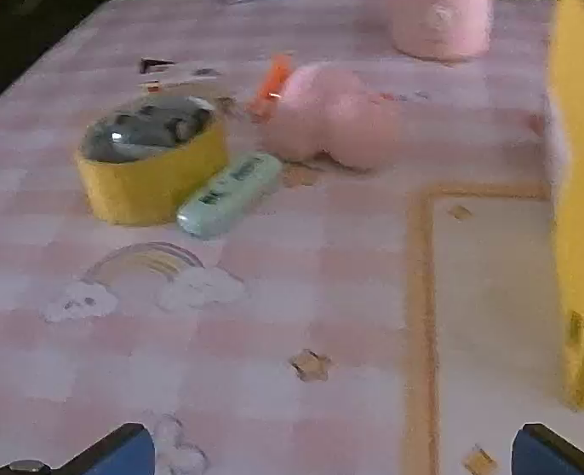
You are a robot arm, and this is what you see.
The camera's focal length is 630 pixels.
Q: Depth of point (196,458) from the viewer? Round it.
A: 24 centimetres
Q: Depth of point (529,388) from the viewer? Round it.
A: 25 centimetres
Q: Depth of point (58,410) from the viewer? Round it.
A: 26 centimetres
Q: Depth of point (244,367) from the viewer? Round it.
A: 28 centimetres
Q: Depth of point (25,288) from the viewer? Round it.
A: 33 centimetres
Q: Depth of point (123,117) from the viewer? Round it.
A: 36 centimetres
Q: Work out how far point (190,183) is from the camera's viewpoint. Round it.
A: 35 centimetres
